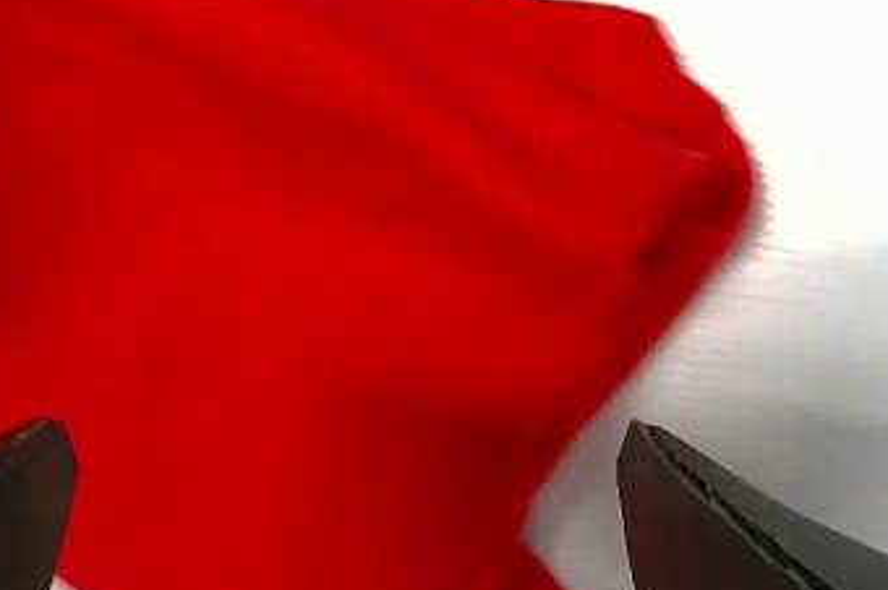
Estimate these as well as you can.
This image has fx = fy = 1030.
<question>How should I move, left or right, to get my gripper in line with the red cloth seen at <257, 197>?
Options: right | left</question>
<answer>left</answer>
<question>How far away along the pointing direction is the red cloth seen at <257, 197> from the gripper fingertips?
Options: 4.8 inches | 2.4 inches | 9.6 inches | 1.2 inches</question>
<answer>4.8 inches</answer>
